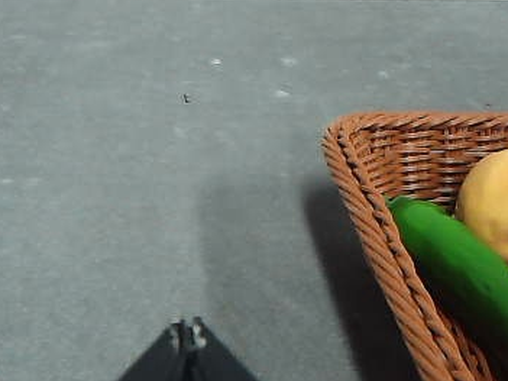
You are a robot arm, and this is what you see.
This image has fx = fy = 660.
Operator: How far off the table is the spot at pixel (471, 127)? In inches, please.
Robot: 2.3
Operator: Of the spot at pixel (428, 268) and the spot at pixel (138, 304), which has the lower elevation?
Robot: spot at pixel (138, 304)
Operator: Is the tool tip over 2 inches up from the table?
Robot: yes
